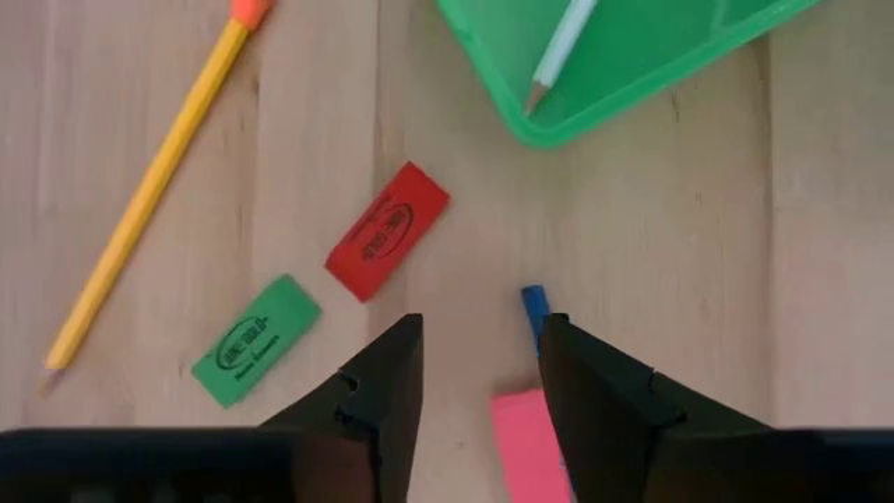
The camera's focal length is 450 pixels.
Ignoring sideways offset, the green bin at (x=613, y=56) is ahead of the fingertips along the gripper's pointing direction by 7.6 cm.
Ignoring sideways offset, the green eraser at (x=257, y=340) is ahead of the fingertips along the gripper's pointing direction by 4.6 cm.
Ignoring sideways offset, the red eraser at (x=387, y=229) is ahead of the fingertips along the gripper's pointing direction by 5.6 cm.
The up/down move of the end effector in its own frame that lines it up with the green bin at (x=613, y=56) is 6.5 cm up.
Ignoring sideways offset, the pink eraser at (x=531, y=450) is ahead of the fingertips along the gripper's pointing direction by 2.5 cm.
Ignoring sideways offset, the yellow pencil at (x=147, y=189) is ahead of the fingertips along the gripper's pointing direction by 7.2 cm.
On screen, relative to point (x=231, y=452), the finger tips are higher.
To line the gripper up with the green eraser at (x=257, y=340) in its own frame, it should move 7.8 cm to the left and 3.0 cm down.
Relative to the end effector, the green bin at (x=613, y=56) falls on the right.
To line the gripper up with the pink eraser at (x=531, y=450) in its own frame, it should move 1.9 cm to the right and 6.1 cm down.
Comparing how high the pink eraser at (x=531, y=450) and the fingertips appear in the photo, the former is lower.
